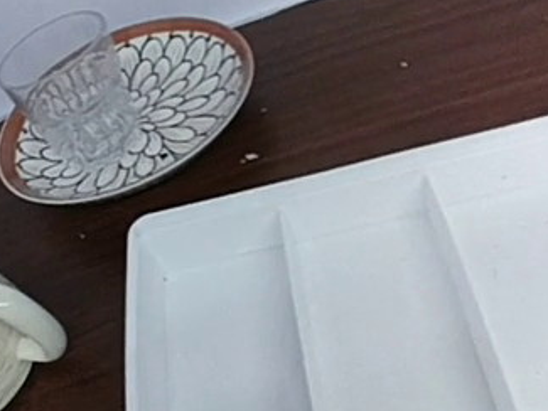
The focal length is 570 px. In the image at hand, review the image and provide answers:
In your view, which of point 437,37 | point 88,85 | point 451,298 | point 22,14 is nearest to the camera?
point 451,298

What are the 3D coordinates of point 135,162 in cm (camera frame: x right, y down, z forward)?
(-9.8, -3.0, 39.3)

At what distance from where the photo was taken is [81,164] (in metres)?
0.393

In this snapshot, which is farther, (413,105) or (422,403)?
(413,105)

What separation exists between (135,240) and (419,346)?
157 mm

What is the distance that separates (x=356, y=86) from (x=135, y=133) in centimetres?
16.5

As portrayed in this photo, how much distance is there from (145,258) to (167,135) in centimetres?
12.8

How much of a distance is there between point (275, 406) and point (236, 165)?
0.173 meters

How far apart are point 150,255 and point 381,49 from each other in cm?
24.8

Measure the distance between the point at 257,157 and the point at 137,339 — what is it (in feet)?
0.532

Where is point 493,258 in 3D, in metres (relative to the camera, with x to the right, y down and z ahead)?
(0.116, 0.028, 0.284)

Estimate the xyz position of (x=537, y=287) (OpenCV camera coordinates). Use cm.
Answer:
(13.4, 4.2, 26.7)

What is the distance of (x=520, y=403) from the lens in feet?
0.761

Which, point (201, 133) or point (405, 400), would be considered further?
point (201, 133)

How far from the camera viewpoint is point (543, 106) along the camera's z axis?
1.157 feet

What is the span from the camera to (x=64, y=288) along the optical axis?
345 millimetres

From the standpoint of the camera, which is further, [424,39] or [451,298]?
[424,39]

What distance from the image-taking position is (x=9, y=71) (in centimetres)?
35.7

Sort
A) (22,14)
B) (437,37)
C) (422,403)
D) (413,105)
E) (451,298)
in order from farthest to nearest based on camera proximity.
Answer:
(22,14) > (437,37) > (413,105) > (451,298) > (422,403)

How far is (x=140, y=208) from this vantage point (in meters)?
0.376

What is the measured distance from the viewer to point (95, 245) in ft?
1.192

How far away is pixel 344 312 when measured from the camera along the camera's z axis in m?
0.286

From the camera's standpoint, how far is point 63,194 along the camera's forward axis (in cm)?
37.2
